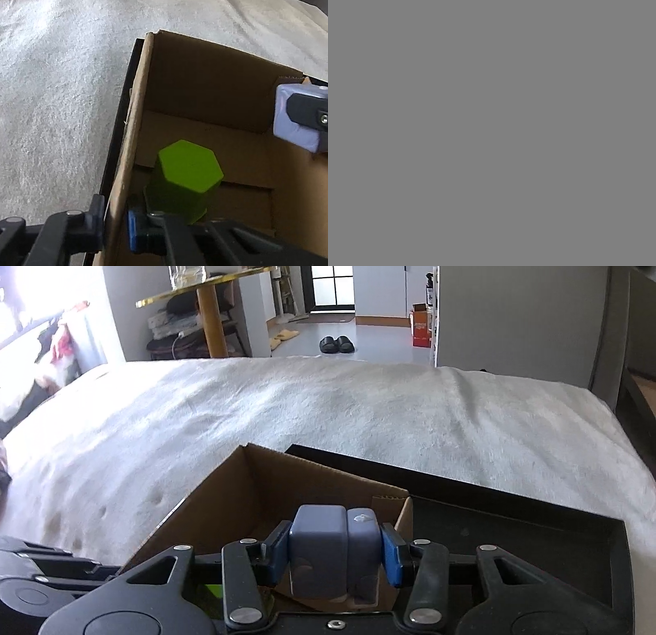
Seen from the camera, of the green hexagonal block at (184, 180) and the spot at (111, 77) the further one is the spot at (111, 77).
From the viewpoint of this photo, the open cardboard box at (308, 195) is 19.0 cm away.
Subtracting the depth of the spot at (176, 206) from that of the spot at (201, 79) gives 5.6 cm.
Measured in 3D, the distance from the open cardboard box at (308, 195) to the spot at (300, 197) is 0.9 cm.
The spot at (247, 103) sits 25.4 cm from the camera.
